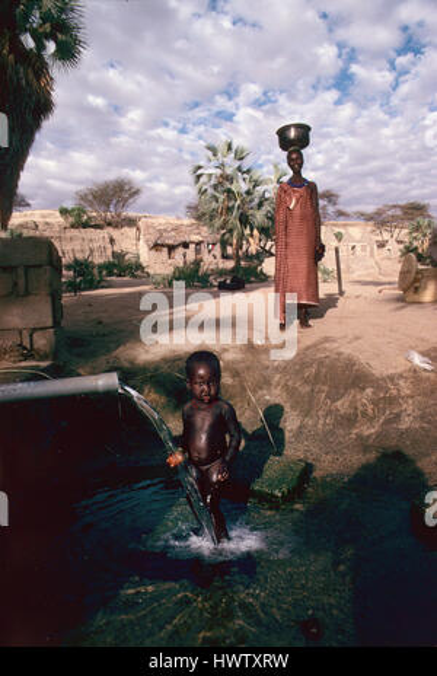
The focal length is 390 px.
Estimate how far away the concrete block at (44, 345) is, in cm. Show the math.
Edges: (45, 329), (45, 359)
True size ≈ 30.9 cm
Apparent size = 359 - 329 = 30 px
Depth = focal length × true size / apparent size = 390 × 30.9 / 30 = 401.7 cm
